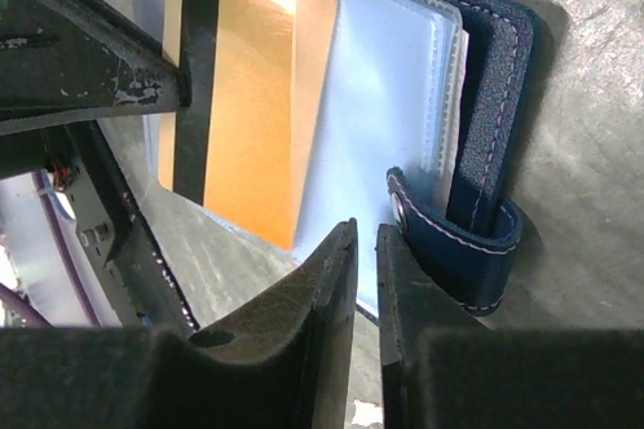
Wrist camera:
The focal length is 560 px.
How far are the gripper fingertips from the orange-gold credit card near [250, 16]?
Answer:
Roughly 0.065 metres
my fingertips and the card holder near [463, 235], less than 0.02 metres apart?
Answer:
No
